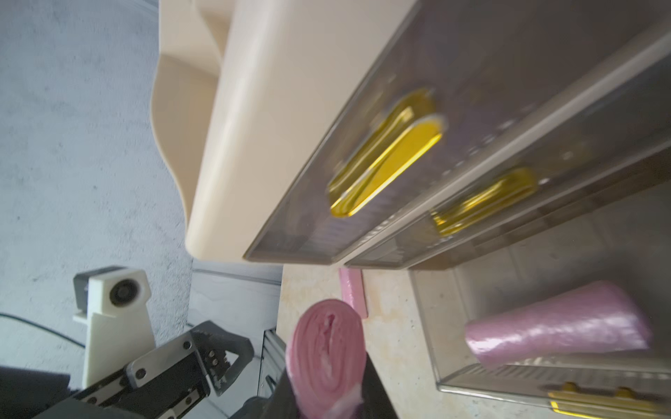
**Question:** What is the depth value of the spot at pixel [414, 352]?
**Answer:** about 28.6 centimeters

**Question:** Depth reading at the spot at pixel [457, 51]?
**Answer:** about 5.8 centimeters

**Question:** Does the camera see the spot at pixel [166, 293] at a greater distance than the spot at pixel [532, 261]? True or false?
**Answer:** true

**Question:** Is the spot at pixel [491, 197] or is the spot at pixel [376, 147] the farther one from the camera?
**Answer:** the spot at pixel [491, 197]

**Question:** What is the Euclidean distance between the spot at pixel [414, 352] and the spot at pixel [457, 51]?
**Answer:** about 30.5 centimeters

